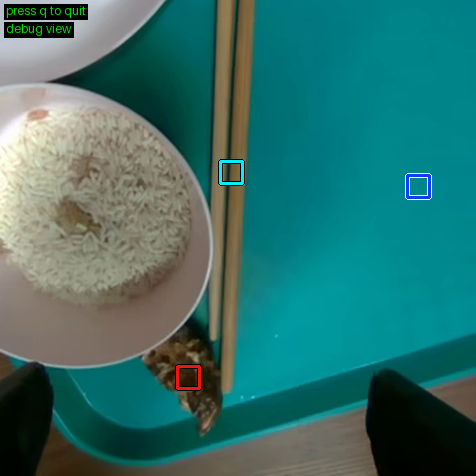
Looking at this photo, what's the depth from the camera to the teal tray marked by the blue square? 21.5 cm
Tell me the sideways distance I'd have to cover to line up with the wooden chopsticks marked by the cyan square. Right 1.0 cm
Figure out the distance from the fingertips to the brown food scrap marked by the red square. 14.5 cm
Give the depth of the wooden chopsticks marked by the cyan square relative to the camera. 20.7 cm
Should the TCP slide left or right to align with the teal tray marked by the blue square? Right
